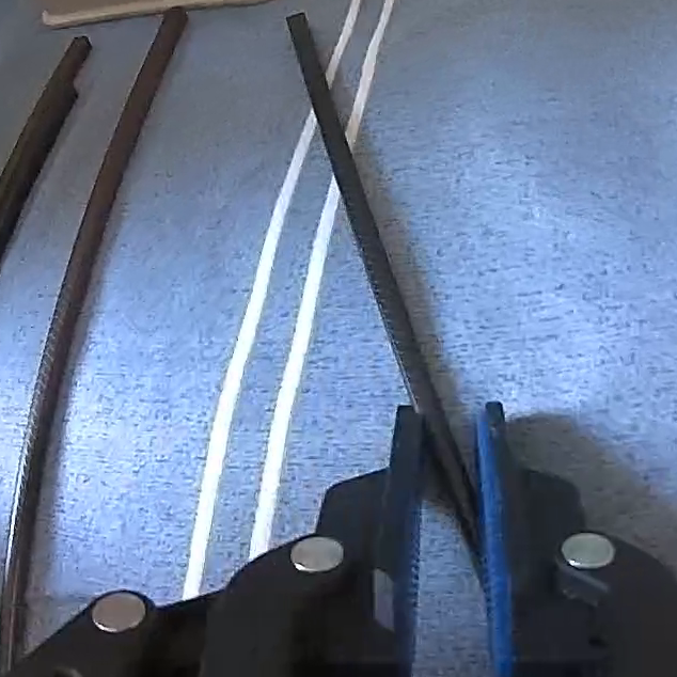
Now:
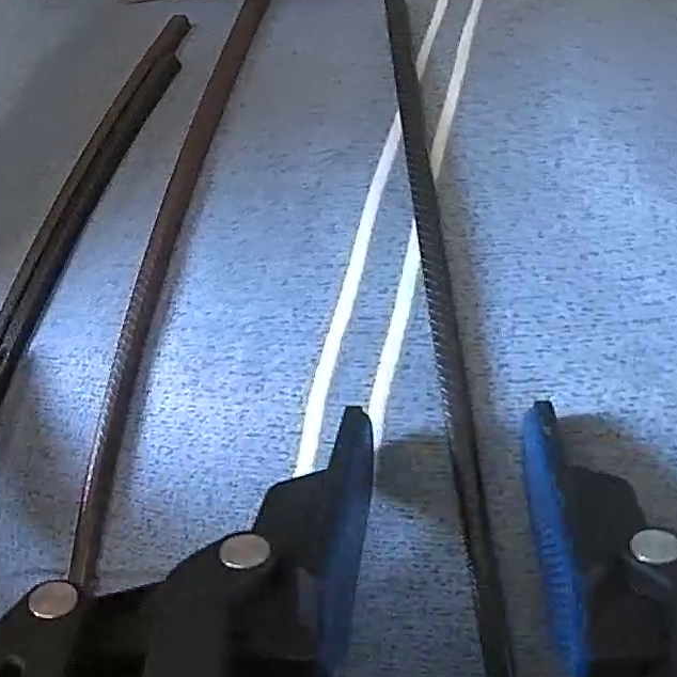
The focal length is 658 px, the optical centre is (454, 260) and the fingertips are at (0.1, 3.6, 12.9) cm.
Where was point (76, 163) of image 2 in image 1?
out of view
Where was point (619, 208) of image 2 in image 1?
[519, 223]
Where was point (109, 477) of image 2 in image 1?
[33, 507]
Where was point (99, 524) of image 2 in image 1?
[27, 553]
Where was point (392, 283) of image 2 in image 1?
[293, 307]
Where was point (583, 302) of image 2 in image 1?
[481, 320]
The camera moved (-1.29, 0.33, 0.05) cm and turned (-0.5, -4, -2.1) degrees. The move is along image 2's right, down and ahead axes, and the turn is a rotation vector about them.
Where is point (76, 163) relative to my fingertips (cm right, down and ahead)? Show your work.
Same point in image 1: out of view, so can't triangulate
Depth by eye: about 19.2 cm
Right of the camera: about -12.6 cm
Down from the camera: about -3.2 cm
Offset = (right, down, depth) - fingertips = (-12.6, -3.2, 19.2) - (0.1, 3.6, 12.9) = (-12.7, -6.8, 6.3) cm
Between the fingers? no
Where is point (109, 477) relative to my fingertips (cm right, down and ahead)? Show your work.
Same point in image 1: (33, 507)
Lens distortion: too large to triangulate
Depth by eye: about 13.3 cm
Right of the camera: about -8.1 cm
Down from the camera: about 5.1 cm
Offset = (right, down, depth) - fingertips = (-8.1, 5.1, 13.3) - (0.1, 3.6, 12.9) = (-8.2, 1.5, 0.4) cm
Between the fingers? no
